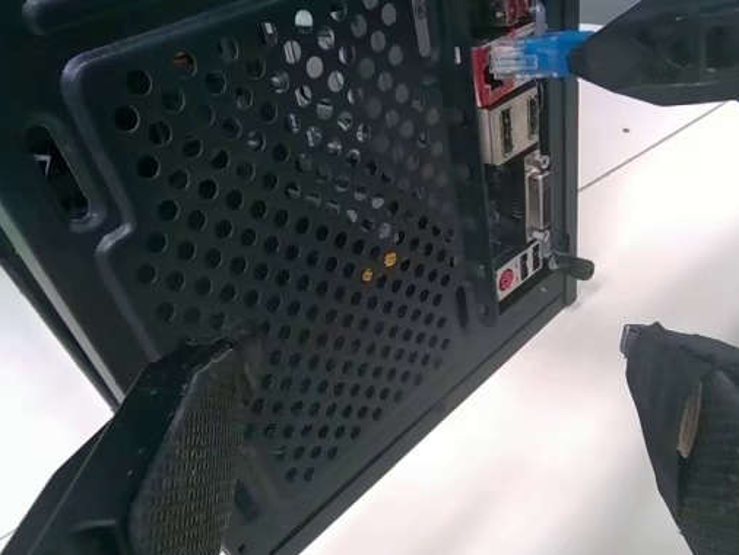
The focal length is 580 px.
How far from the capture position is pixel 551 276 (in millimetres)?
254

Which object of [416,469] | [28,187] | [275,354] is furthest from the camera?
[416,469]

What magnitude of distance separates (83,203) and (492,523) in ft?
0.523

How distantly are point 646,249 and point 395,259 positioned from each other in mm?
175

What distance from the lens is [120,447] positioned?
0.214 feet

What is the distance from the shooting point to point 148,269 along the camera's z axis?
0.129 m

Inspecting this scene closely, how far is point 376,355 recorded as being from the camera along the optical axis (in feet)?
0.621

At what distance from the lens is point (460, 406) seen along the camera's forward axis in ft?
0.780

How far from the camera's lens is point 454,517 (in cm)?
19.8

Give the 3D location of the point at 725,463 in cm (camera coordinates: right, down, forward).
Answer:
(4.5, 2.3, 6.9)

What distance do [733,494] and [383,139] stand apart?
12.2 centimetres

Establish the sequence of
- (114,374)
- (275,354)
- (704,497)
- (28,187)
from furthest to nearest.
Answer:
(275,354), (114,374), (28,187), (704,497)

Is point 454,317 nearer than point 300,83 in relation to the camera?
No

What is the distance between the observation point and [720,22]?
0.120 m

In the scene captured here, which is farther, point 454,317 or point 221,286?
point 454,317

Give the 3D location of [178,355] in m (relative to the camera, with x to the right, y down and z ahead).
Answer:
(-0.028, 0.011, 0.085)

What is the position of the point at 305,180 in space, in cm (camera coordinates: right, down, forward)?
(-1.6, -2.5, 14.9)

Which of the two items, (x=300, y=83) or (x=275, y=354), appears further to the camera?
(x=275, y=354)

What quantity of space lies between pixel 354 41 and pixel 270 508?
138mm

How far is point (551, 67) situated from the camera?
0.168 meters

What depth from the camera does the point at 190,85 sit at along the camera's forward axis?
122mm

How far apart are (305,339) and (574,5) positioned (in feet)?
0.488

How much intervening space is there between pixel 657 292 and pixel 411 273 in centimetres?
14.7
